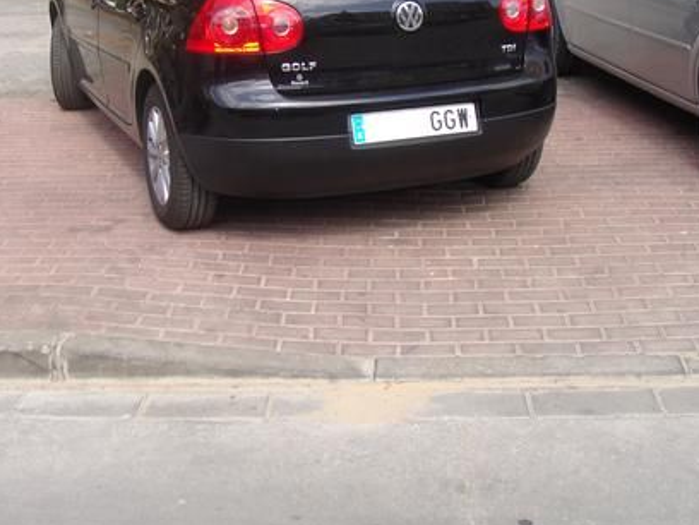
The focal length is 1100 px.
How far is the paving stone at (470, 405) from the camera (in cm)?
375.4
